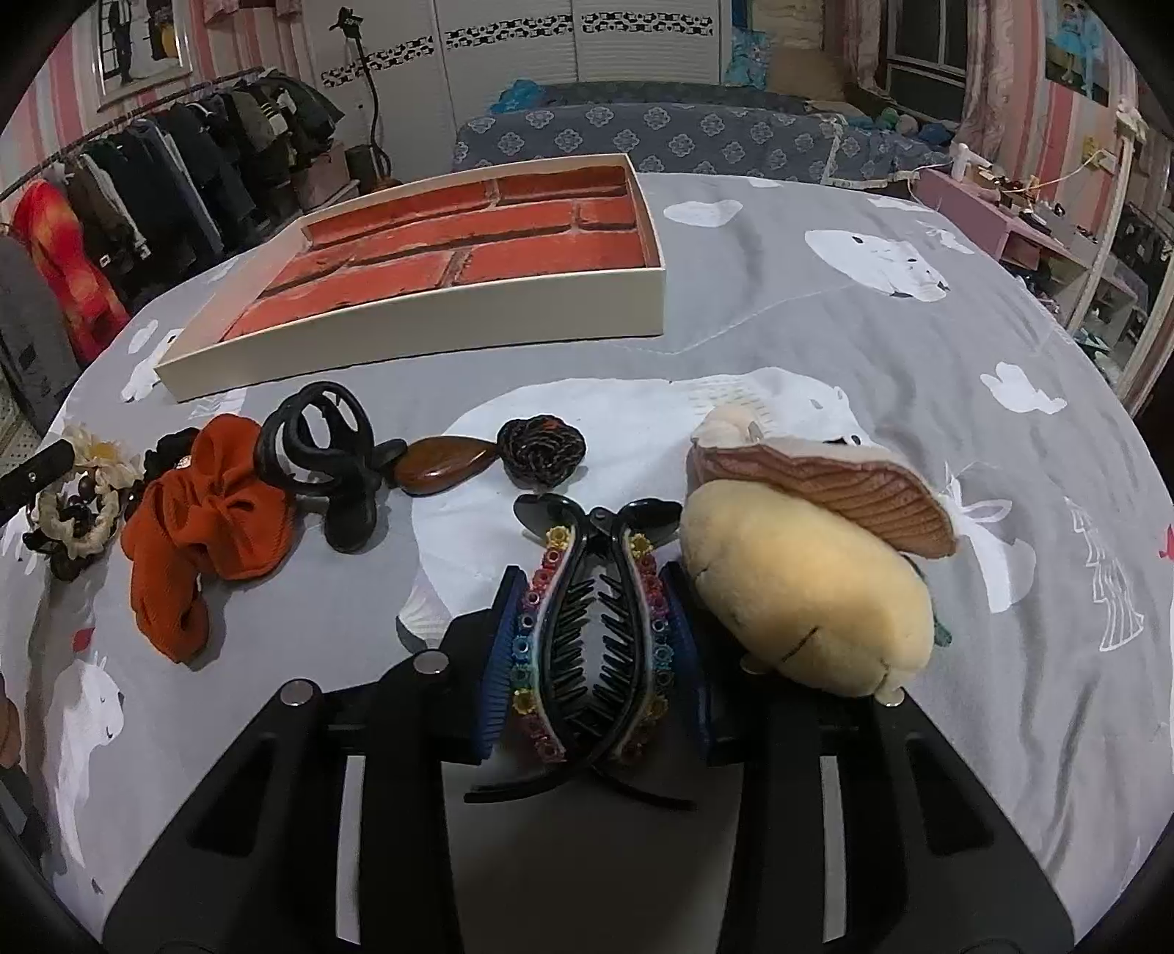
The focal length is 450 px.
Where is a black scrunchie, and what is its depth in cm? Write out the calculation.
Position in the image: (540, 452)
Edge pixels: (501, 458), (585, 445)
Size in the image = sqrt((585 - 501)^2 + (458 - 445)^2) = 85 px
Real size ≈ 2.8 cm
Depth = focal length * real size / size in the image = 450 * 2.8 / 85 = 14.8 cm
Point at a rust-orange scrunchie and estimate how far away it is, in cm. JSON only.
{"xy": [210, 514], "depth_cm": 11.3}
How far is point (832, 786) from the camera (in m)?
0.08
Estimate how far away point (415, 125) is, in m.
2.43
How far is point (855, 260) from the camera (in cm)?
23.8
